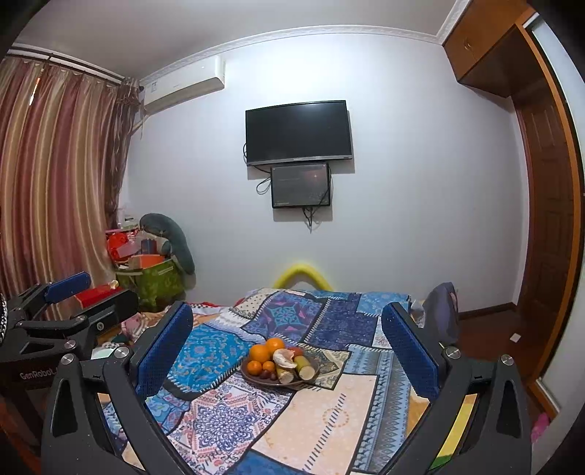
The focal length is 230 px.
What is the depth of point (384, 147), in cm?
137.5
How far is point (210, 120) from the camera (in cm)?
158.6
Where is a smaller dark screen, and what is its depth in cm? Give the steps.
Pixel: (301, 186)
Edges: (271, 186), (329, 184)
Apparent span = sqrt((329 - 271)**2 + (186 - 184)**2) = 58 px
Actual span ~ 38.6 cm
Distance from the camera = focal length * actual span / apparent span = 230 * 38.6 / 58 = 153.1 cm
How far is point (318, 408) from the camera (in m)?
0.37
